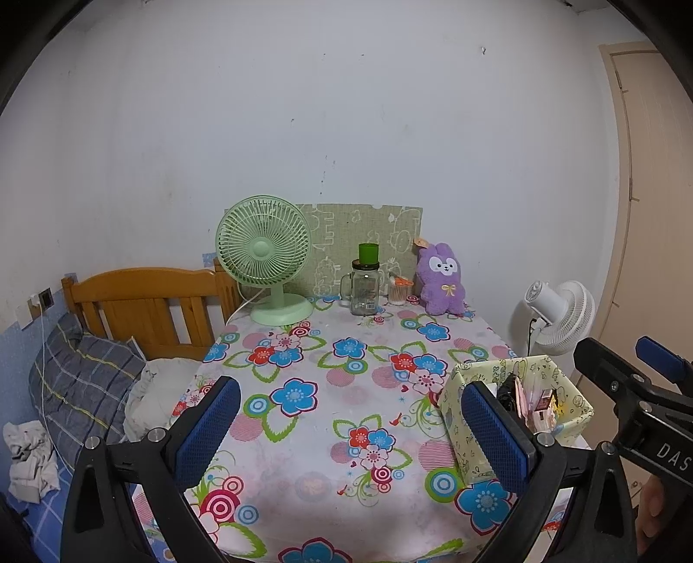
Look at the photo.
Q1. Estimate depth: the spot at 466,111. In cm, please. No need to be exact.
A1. It's 62 cm away.

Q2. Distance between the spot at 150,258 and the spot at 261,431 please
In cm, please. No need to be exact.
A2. Around 75 cm, point to point.

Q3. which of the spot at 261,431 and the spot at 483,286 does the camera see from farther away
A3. The spot at 483,286.

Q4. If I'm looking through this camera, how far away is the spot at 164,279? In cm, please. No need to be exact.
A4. 73 cm or so.

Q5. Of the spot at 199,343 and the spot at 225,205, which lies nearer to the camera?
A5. The closer one is the spot at 225,205.

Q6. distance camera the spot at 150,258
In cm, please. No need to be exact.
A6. Approximately 73 cm.

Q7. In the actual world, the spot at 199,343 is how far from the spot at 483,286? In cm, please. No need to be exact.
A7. approx 104 cm

